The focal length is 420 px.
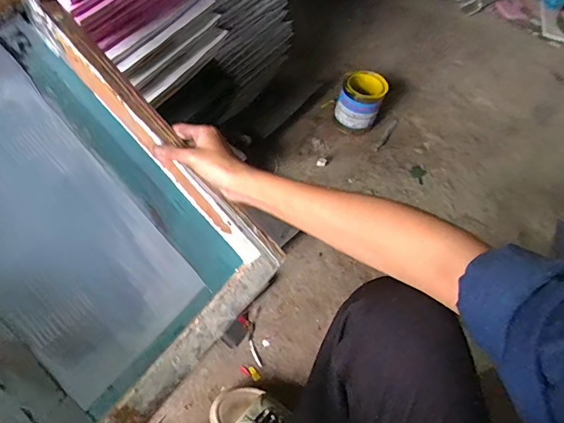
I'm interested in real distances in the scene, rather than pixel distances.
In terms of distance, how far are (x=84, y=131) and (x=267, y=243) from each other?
252 millimetres

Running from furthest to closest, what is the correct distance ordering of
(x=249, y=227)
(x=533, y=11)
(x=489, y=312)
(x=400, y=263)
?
(x=533, y=11) > (x=249, y=227) > (x=400, y=263) > (x=489, y=312)

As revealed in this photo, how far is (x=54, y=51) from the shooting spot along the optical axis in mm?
481

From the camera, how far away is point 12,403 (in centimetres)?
34.0

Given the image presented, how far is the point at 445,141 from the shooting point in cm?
114.5

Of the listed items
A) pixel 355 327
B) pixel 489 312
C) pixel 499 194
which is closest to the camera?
pixel 489 312

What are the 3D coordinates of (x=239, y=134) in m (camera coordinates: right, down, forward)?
(-0.107, -0.192, 1.041)

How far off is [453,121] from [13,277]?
114.7 cm

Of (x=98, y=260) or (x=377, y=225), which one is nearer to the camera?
(x=377, y=225)

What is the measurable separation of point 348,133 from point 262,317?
58.9 cm

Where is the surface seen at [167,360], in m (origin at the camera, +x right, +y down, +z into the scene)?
(-0.112, 0.145, 0.395)

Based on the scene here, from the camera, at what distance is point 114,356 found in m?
0.406

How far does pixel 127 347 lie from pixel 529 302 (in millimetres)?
354

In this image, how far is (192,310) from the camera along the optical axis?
0.465 m

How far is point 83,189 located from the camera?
0.447 meters

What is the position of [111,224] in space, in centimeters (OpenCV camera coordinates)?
(-19.1, 1.4, 45.0)

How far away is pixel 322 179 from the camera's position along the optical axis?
1030 mm

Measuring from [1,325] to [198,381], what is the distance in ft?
1.386

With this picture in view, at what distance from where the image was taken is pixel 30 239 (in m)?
0.398

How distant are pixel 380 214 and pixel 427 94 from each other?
0.983 metres

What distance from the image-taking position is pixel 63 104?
0.464 m

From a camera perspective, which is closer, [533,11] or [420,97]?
[420,97]

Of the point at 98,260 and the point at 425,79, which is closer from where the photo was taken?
the point at 98,260
